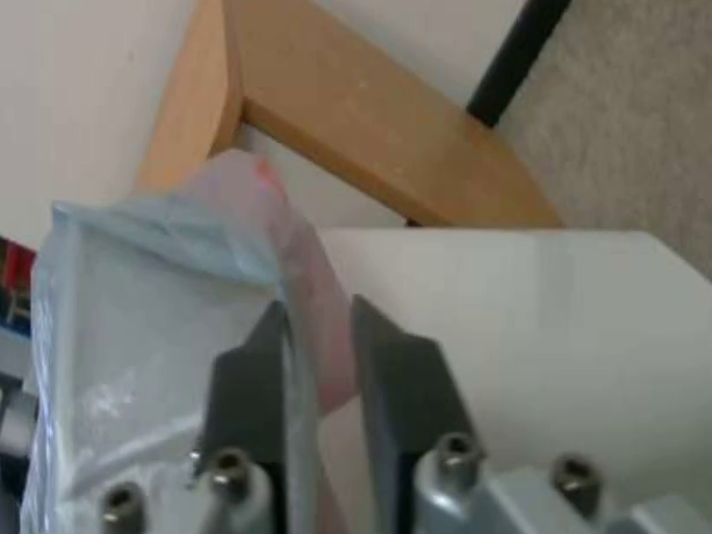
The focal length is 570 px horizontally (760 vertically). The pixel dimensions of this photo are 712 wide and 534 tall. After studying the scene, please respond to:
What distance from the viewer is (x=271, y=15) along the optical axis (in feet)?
1.79

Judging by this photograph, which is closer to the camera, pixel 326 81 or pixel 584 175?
pixel 326 81

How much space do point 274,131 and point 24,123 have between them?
1.561ft

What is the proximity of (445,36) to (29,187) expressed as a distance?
1.904ft

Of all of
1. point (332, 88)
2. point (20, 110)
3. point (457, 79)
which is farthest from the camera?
point (457, 79)

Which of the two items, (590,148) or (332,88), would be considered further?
(590,148)

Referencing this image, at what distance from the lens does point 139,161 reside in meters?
0.75

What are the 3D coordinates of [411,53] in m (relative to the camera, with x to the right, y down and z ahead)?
(0.072, -0.212, 0.780)

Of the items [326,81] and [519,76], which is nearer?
[326,81]

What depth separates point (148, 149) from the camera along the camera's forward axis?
2.311ft

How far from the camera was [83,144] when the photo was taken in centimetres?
71.8

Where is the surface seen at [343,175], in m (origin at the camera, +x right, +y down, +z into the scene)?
(-0.010, -0.050, 0.425)

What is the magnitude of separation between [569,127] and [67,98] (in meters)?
0.63

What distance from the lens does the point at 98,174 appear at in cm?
74.1

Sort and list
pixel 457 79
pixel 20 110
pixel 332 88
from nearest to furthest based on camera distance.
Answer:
1. pixel 332 88
2. pixel 20 110
3. pixel 457 79

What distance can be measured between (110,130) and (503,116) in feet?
1.79

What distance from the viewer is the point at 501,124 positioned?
84.9 cm

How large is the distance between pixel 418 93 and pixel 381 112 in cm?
16.4

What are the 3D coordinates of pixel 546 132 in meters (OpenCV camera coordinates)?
(0.241, -0.129, 0.774)

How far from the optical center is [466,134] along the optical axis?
0.71m

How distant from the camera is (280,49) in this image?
1.604 feet

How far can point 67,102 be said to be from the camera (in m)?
0.69

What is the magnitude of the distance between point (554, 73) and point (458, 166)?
0.28 meters
